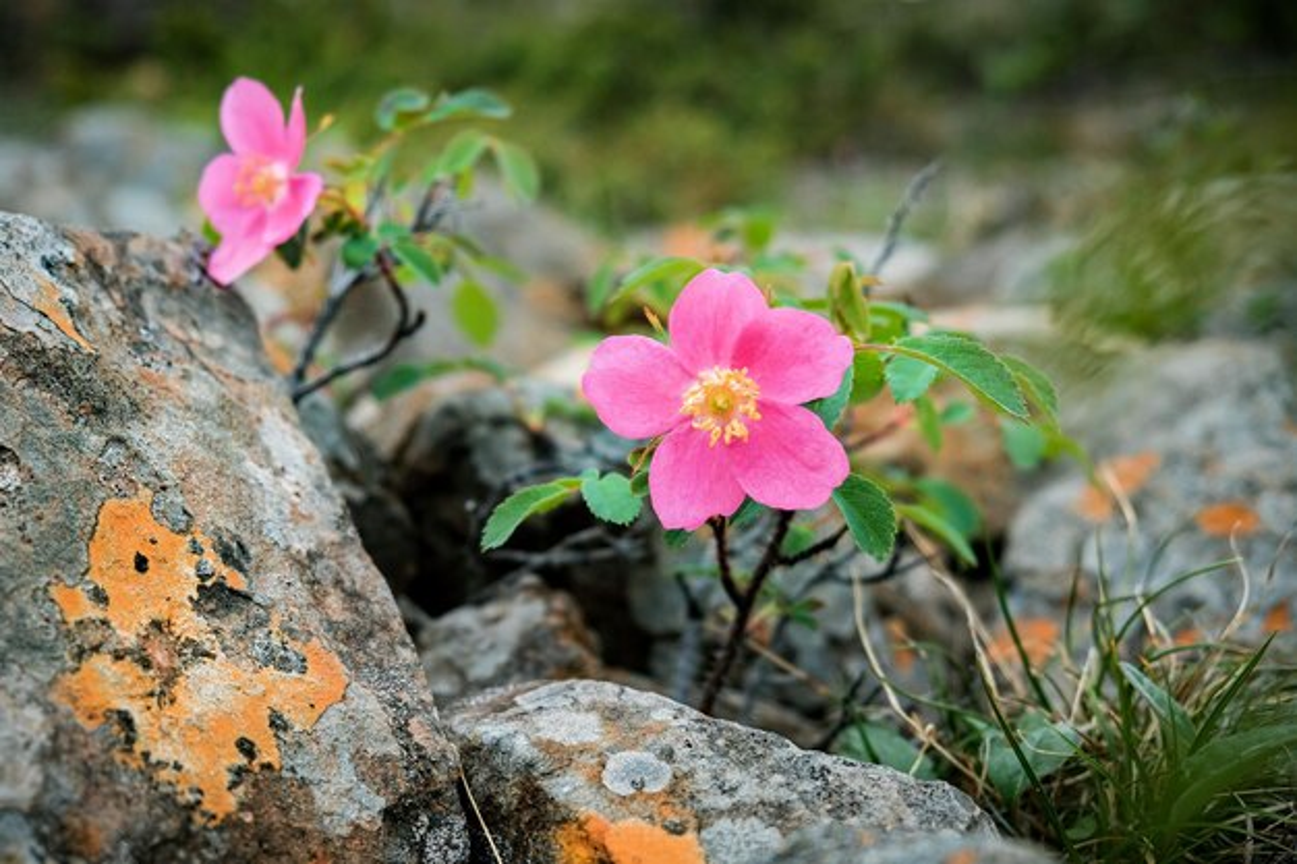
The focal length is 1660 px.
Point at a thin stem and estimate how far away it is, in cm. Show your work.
Position in the image: (742, 616)
Edge pixels: (703, 711), (788, 512)
Span in the image = √((788 − 703)² + (711 − 512)²) = 216 px
Physical span ≈ 4.7 cm
Distance = focal length × physical span ÷ span in the image = 1660 × 4.7 ÷ 216 = 36.1 cm
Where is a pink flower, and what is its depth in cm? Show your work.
Position in the image: (726, 402)
Edge pixels: (603, 340), (848, 467)
Span in the image = √((848 − 603)² + (467 − 340)²) = 276 px
Physical span ≈ 5.3 cm
Distance = focal length × physical span ÷ span in the image = 1660 × 5.3 ÷ 276 = 31.9 cm
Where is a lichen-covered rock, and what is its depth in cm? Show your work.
Position in the image: (504, 641)
Edge pixels: (419, 651), (589, 630)
Span in the image = √((589 − 419)² + (651 − 630)²) = 171 px
Physical span ≈ 4.2 cm
Distance = focal length × physical span ÷ span in the image = 1660 × 4.2 ÷ 171 = 40.8 cm
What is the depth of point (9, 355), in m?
0.310
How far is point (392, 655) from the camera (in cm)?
32.9
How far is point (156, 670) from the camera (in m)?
0.296
